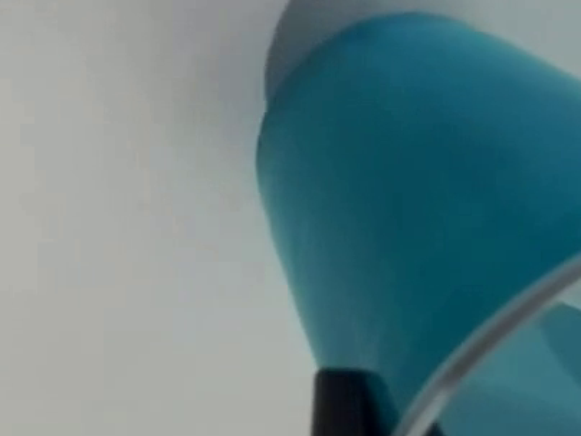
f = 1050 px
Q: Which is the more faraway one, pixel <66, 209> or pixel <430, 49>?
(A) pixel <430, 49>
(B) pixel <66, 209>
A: B
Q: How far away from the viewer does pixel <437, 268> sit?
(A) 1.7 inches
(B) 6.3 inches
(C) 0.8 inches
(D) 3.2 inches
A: B
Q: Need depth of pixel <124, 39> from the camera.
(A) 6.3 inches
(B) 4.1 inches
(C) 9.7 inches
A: C
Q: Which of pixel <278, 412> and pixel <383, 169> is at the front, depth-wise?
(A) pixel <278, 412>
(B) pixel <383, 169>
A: B
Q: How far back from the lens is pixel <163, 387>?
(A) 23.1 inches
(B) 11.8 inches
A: B
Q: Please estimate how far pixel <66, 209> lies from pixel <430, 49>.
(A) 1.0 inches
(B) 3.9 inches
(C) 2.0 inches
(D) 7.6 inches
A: B
